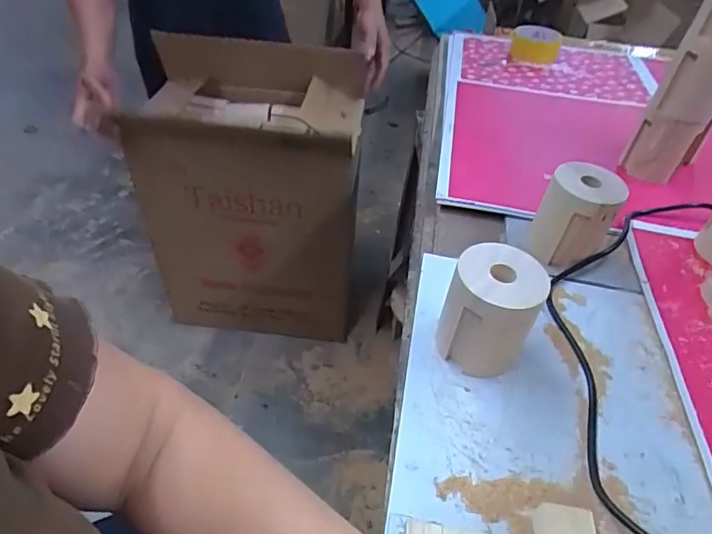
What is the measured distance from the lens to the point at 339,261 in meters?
1.184

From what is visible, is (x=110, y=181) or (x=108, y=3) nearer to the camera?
(x=108, y=3)

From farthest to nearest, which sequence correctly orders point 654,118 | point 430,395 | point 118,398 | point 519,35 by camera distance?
point 519,35, point 654,118, point 430,395, point 118,398

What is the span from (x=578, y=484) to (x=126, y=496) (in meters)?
0.333

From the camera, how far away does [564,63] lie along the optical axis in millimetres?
1222

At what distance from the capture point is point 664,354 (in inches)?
20.14

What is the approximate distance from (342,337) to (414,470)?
36.06 inches

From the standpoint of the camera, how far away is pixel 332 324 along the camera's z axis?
4.238 ft

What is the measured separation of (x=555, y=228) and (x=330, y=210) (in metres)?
0.584

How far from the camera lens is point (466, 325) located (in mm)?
433

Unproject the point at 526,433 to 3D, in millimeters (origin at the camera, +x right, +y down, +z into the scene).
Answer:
(148, 144, 429)

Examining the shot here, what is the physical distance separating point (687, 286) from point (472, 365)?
0.330 meters

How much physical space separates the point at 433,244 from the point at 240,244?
632 mm

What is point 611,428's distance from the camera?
1.441 ft

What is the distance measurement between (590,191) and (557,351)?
7.28 inches

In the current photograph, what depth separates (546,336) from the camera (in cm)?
51.4

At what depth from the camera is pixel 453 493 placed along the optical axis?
0.384 meters

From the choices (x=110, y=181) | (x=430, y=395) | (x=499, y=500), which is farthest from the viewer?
(x=110, y=181)

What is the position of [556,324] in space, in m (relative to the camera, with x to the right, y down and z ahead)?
(0.213, 0.061, 0.525)

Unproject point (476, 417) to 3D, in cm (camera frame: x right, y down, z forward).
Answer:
(10.6, 13.2, 43.4)

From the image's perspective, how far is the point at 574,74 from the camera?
1123 mm

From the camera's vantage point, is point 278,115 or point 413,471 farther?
point 278,115

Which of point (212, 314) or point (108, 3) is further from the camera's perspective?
point (212, 314)
